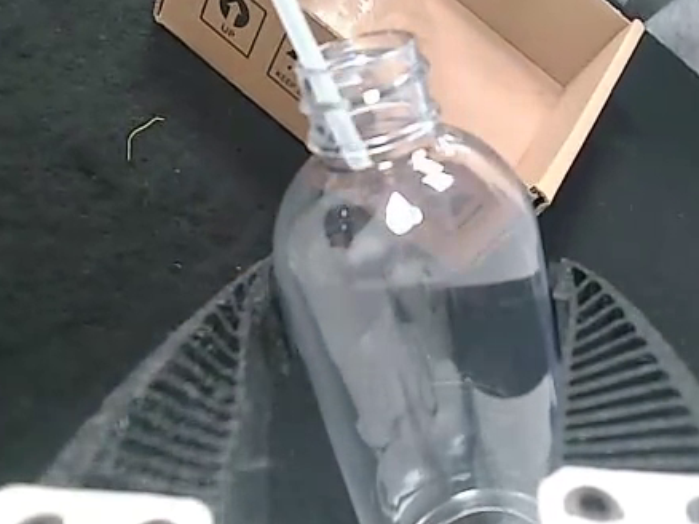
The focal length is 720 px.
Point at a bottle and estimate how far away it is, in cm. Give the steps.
Position in the image: (409, 262)
Endpoints: (285, 317), (545, 277)
Size in the image = sqrt((545 - 285)^2 + (317 - 277)^2) = 263 px
Physical size: about 4.1 cm
Depth = focal length * physical size / size in the image = 720 * 4.1 / 263 = 11.2 cm
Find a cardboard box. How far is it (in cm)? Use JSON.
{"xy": [529, 53], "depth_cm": 35.5}
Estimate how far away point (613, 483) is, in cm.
7.9
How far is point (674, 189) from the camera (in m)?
0.354
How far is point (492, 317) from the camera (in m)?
0.108
